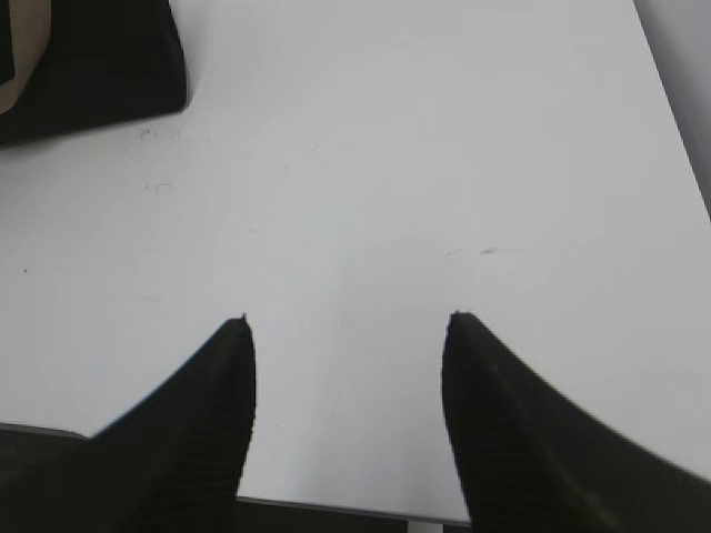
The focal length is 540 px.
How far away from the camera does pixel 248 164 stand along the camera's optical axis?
0.418m

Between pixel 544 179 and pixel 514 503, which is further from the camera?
pixel 544 179

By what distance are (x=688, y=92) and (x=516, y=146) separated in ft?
0.584

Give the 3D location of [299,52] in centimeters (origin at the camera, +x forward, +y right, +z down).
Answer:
(48.1, -5.1, -17.0)

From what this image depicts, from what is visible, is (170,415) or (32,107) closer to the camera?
(170,415)

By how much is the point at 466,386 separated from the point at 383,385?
0.243 m

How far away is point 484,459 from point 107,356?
1.007 ft

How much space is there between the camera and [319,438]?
0.322 meters

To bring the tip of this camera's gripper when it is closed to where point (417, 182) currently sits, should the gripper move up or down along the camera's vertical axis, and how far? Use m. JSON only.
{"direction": "up", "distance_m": 0.074}

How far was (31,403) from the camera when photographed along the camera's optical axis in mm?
326

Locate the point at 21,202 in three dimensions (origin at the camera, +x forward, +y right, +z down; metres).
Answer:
(0.395, -0.241, -0.031)

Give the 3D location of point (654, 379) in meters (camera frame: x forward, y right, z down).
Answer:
(0.345, 0.186, 0.083)

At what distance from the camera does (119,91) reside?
0.419 m

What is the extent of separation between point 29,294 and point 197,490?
0.342 m

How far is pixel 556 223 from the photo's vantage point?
40.0 centimetres

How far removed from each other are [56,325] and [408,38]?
36.6 centimetres

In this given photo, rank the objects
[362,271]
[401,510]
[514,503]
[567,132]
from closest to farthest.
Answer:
1. [514,503]
2. [401,510]
3. [362,271]
4. [567,132]

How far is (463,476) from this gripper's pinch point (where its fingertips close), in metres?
0.032

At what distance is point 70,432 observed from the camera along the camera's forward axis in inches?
12.63

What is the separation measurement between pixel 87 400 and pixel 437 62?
1.228 ft

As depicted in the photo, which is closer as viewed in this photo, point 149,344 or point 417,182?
point 149,344

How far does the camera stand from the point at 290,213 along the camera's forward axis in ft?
1.304

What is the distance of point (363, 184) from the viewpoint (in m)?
0.412

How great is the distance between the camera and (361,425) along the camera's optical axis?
0.326m

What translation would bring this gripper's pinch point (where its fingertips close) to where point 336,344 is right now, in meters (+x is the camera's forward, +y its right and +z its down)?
(0.229, -0.013, 0.038)

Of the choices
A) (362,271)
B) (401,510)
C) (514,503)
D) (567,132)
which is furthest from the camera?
(567,132)

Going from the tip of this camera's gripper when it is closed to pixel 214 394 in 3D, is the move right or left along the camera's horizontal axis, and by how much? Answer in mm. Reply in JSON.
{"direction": "left", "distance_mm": 22}
